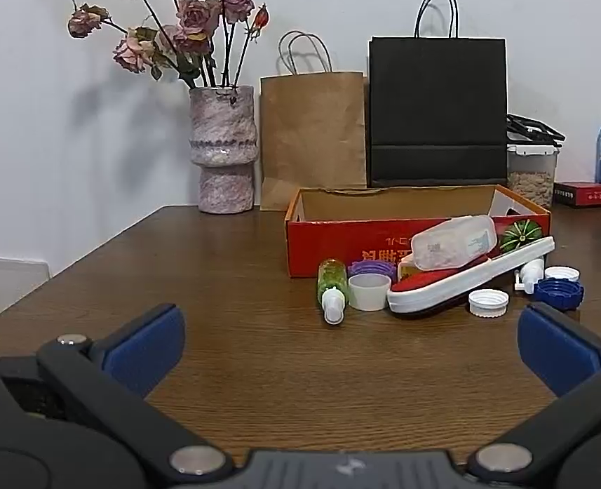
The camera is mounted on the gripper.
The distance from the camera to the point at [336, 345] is 18.1 inches.
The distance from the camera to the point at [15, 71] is 42.3 inches.
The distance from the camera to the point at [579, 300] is 18.8 inches.
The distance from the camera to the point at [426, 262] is 20.9 inches.
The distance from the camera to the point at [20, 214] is 46.0 inches.
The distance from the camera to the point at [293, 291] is 23.4 inches.
